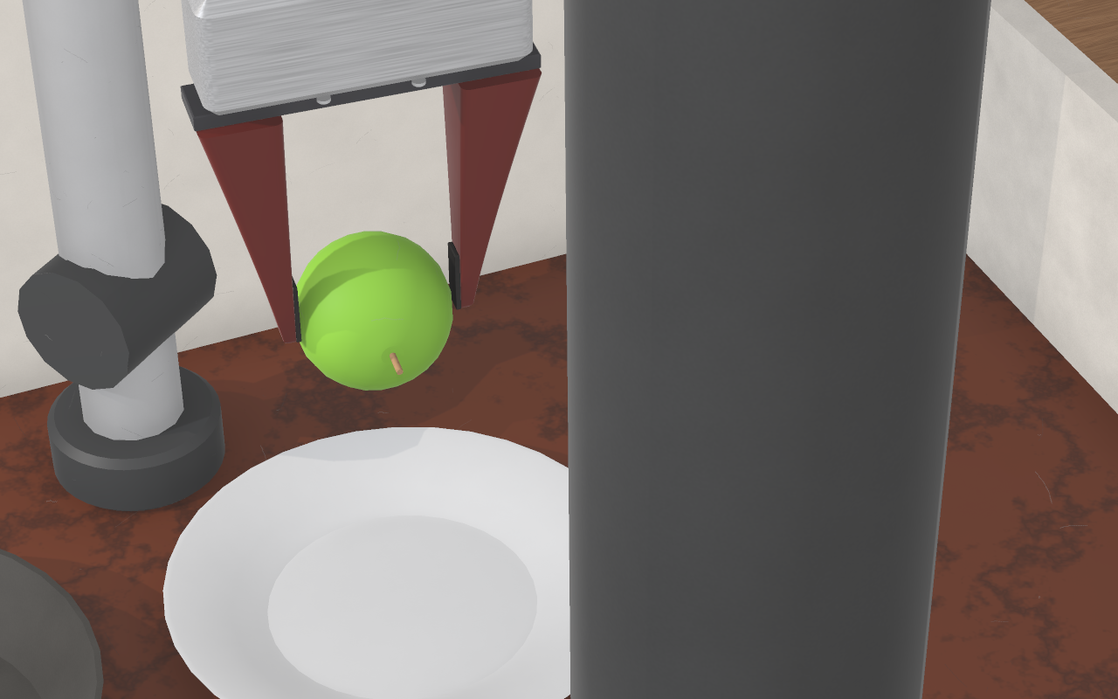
Q1. Please report the distance between the lens and the spot at pixel (141, 453). Roughly is fine. Spell it out.
A1. four feet

Q2. Tell me if the plate near (380, 572) is nearer to the camera than 10 feet.
A2. yep

Q3. What's the depth of the spot at pixel (286, 635) in this frame? Roughly is fine. Spell it out.
A3. four feet

Q4. Tell me how much more distant the spot at pixel (73, 373) is than the spot at pixel (592, 454). Roughly is fine. Spell it out.
A4. three feet

Q5. Length of the straight line joining the spot at pixel (141, 453) and the spot at pixel (553, 294)? Roughly is fine. Spell it out.
A5. one foot

Q6. camera to the spot at pixel (424, 524) distance pls
Roughly is fine. Spell it out.
A6. four feet

Q7. What depth does the camera see the spot at pixel (377, 527) at? Roughly is fine. Spell it out.
A7. four feet

